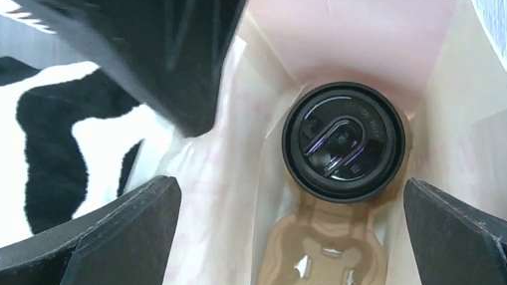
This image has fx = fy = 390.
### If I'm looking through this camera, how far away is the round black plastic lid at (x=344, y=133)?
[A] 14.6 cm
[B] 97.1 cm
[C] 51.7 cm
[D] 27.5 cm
D

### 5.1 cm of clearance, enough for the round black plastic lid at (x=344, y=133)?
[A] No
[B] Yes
A

